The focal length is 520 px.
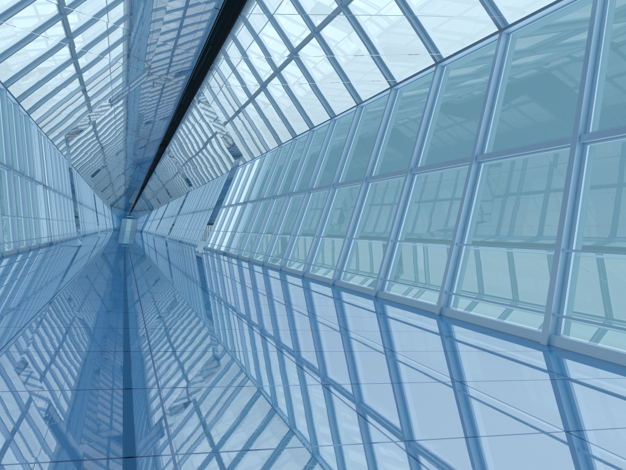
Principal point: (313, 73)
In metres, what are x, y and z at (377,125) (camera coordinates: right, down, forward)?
(4.73, 3.83, 37.98)

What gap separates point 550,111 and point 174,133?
42320mm

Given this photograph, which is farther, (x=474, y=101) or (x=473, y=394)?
(x=474, y=101)

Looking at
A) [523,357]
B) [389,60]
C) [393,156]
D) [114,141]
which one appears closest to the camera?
[523,357]

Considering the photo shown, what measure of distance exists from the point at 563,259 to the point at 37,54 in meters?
10.1

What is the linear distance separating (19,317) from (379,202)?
1208 inches

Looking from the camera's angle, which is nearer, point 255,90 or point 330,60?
point 330,60

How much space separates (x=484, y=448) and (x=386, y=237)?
3246 cm

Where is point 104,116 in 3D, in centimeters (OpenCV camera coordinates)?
(-617, 127, 1530)

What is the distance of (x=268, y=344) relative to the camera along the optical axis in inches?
172

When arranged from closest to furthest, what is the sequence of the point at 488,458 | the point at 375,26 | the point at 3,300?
the point at 488,458 → the point at 3,300 → the point at 375,26

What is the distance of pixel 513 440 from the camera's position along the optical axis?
2532mm

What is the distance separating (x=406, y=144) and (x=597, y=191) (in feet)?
70.6

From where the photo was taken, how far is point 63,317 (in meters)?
4.97

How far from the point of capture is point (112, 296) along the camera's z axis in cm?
670

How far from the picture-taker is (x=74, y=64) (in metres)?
10.8

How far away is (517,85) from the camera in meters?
48.1

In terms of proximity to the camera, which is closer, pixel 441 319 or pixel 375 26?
pixel 441 319

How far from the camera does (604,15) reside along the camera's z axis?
22.5 feet

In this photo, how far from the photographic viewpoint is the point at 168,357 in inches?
146

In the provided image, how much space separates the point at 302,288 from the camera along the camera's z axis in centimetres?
947

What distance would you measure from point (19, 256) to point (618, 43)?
55275 mm

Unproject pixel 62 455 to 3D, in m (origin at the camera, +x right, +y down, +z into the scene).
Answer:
(-0.99, 1.51, 2.04)
